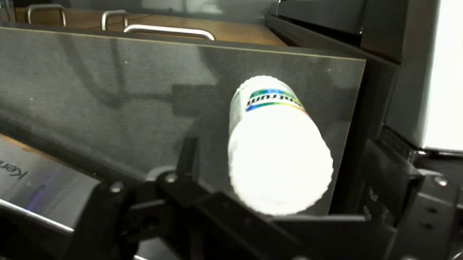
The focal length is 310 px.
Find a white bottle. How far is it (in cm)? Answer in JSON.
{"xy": [279, 152], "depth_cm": 15.9}
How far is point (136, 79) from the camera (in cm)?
25.4
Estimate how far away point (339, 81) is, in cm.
24.6
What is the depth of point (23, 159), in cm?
24.3
